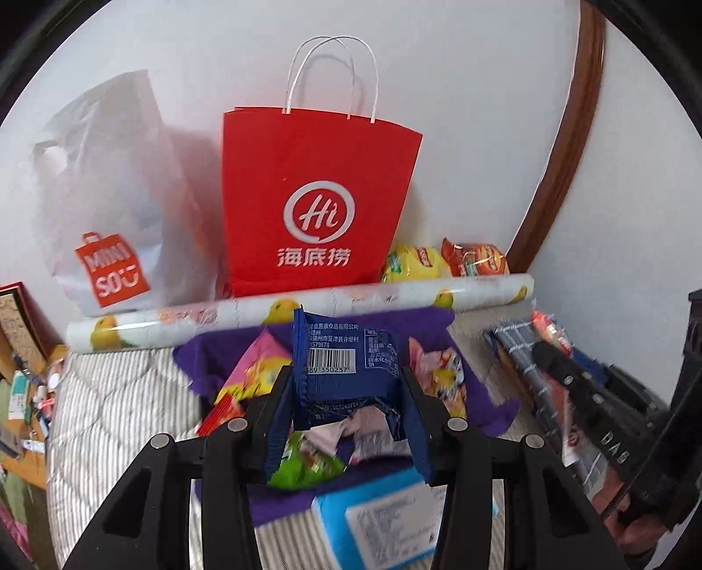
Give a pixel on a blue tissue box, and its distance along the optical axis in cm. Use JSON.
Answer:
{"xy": [395, 517], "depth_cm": 16.5}

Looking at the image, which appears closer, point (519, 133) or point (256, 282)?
point (256, 282)

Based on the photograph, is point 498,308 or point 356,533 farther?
point 498,308

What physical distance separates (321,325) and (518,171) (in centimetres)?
63.1

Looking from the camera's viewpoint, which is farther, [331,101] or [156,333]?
[331,101]

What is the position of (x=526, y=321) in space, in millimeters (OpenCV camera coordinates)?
(348, 33, 438)

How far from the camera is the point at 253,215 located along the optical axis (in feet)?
0.93

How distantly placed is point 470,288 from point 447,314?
0.296ft

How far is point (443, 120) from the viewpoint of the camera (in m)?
0.36

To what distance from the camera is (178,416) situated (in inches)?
9.51

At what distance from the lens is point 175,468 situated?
5.7 centimetres

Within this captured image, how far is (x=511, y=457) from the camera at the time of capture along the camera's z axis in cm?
6.1

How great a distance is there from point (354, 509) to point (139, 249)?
0.33 meters

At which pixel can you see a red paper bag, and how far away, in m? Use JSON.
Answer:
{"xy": [316, 201], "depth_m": 0.292}

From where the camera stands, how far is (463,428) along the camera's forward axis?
0.07m

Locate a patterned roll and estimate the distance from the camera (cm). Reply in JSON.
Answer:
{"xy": [333, 301], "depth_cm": 34.5}

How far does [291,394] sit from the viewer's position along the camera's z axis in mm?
97

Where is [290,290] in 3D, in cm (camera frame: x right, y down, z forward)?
(-7.9, -2.0, 37.5)

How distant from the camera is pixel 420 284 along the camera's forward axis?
0.40m

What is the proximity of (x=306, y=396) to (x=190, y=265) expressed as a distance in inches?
10.88

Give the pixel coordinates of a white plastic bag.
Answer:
[109, 228]

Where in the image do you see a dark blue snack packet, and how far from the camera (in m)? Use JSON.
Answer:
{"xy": [342, 355], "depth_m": 0.107}
